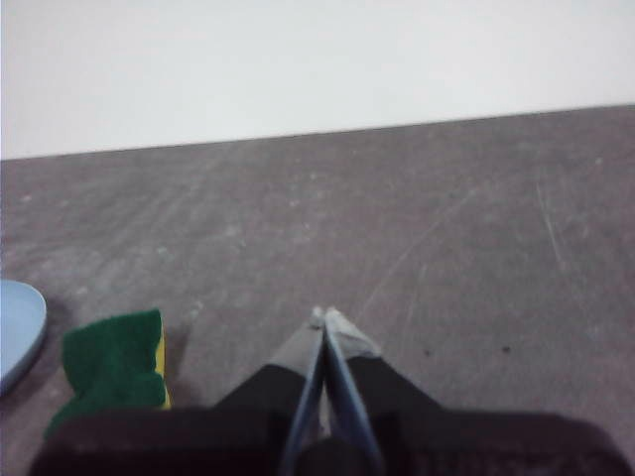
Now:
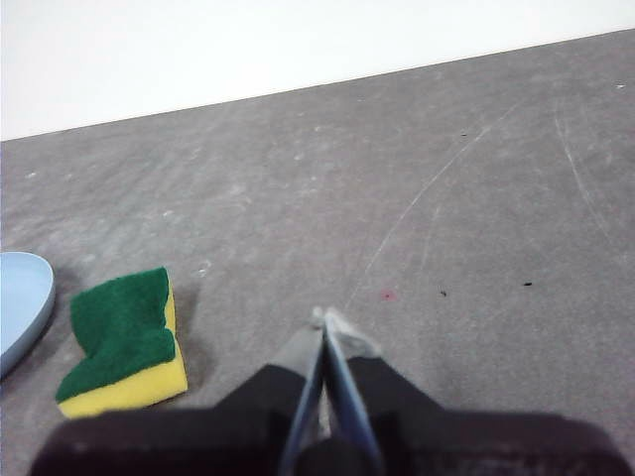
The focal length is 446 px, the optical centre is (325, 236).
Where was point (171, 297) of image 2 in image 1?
[162, 340]
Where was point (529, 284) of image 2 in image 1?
[507, 349]
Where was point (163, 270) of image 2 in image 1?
[156, 312]
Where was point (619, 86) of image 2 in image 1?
[597, 161]
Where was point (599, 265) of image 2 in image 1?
[573, 336]
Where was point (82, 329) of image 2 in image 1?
[74, 367]
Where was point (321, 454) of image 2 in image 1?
on the gripper
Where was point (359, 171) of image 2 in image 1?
[351, 222]
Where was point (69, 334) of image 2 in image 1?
[58, 368]
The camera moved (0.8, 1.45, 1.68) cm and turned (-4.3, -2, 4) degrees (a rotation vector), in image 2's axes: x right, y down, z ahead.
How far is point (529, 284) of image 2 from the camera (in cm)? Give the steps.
Match in image 1: (507, 349)
Lens distortion: small
With the camera's turn undone = (507, 349) rotated by (4.3, 2, -4) degrees = (529, 302)
Disparity in y = 302 - 284 = 18 px
Pixels from centre = 302 - 236 = 66 px
Depth = (focal length · move down - pixels from centre · move ahead) / disparity = (446 · 1.45 - 66 · 1.68) / 18 = (646.7 - 110.88) / 18 = 535.82 / 18 = 29.8 cm
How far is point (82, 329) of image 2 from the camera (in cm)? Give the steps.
Match in image 1: (74, 367)
Lens distortion: small
With the camera's turn undone = (74, 367) rotated by (4.3, 2, -4) degrees = (107, 345)
Disparity in x = 107 - 82 = 25 px
Pixels from centre = 107 - 325 = -218 px
Depth = (focal length · move right - pixels from centre · move ahead) / disparity = (446 · 0.8 - (-218) · 1.68) / 25 = (356.8 - (-366.24)) / 25 = 723.04 / 25 = 28.9 cm
